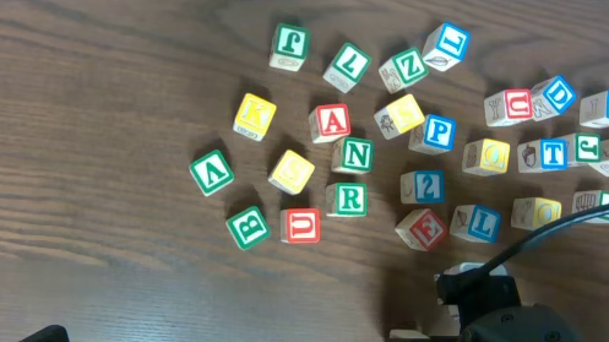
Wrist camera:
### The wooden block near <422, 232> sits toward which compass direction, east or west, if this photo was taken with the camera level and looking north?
east

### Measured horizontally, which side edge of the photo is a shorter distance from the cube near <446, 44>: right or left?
right

